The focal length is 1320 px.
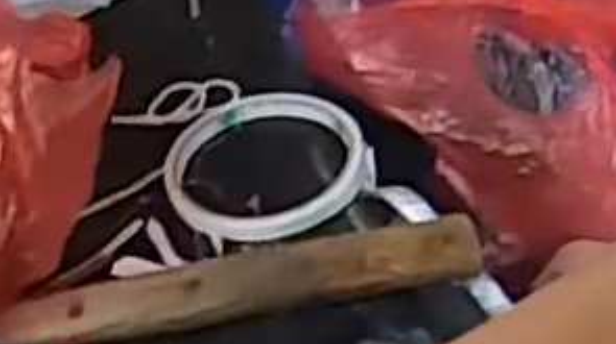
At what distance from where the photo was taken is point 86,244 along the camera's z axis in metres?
0.557

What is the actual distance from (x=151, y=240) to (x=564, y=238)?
0.874ft

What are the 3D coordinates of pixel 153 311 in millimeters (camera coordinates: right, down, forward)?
(-58, 52, 501)

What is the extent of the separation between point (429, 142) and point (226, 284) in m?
0.249

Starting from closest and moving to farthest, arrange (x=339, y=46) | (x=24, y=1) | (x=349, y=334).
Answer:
1. (x=349, y=334)
2. (x=24, y=1)
3. (x=339, y=46)

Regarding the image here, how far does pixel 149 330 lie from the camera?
0.501m

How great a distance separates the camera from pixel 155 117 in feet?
2.006

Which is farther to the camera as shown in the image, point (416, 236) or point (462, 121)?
point (462, 121)

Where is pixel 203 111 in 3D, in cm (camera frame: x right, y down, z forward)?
(-4.8, -2.8, 61.1)

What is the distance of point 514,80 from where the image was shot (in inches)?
31.02

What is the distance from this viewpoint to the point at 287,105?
0.605 m

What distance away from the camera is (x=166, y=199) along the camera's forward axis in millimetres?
569

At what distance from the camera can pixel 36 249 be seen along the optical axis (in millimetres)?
493

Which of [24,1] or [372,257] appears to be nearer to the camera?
[372,257]

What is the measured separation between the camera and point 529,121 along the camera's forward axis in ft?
2.332

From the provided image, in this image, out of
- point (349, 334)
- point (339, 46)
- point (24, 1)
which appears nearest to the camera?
point (349, 334)

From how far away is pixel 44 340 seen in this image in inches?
19.45

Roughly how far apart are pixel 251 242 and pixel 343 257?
0.179 feet

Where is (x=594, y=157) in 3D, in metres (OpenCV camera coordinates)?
(0.153, -0.008, 0.696)

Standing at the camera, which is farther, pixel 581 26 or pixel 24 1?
pixel 581 26

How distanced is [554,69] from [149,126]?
28.9 centimetres

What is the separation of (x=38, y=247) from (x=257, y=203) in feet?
0.346

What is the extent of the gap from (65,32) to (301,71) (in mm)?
213
